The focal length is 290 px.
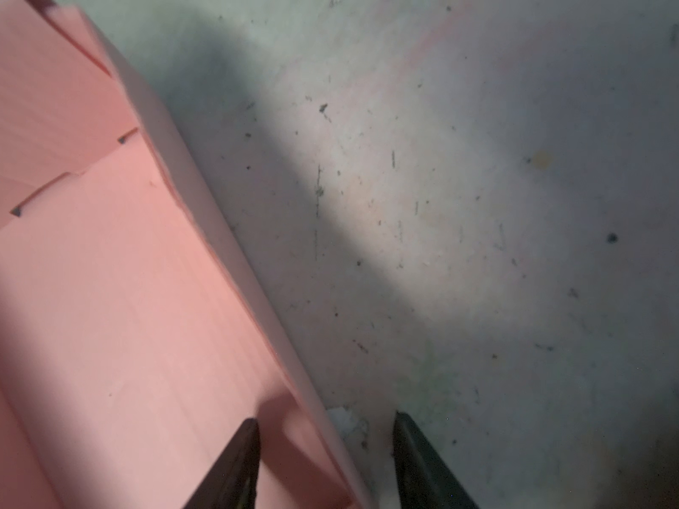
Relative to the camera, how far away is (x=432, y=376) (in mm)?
98

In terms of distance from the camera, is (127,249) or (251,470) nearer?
(251,470)

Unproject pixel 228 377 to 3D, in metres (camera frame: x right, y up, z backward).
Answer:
(-0.039, -0.041, -0.097)

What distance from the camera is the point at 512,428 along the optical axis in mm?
97

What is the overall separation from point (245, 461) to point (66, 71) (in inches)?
4.20

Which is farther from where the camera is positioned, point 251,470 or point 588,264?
point 588,264

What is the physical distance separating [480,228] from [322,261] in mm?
54

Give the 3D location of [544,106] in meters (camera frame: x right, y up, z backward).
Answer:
(0.068, 0.046, -0.102)

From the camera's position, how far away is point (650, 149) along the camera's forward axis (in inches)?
3.98

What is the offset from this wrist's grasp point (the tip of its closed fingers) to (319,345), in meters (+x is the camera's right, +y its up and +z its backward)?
(0.000, 0.025, -0.006)

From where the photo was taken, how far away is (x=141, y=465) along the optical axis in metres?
0.095

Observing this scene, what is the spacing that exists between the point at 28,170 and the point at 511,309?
16.2 centimetres

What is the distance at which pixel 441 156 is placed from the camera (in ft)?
0.332

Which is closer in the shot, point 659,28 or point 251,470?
point 251,470

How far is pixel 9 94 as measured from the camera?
70mm

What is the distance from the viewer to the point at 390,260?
99 millimetres

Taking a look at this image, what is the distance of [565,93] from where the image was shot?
102mm

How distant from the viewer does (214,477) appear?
0.214 ft

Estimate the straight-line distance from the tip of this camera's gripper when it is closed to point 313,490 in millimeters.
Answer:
22

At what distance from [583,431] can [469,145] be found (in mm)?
96

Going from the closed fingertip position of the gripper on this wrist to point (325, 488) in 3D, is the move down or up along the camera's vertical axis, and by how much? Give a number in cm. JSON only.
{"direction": "down", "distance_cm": 2.0}

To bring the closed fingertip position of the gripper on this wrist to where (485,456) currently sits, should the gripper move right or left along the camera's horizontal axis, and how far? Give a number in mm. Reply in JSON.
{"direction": "right", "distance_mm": 55}

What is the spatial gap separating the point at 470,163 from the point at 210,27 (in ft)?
0.333

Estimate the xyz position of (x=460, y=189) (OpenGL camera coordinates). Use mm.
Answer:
(41, 20, -101)

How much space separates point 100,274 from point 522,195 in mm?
149
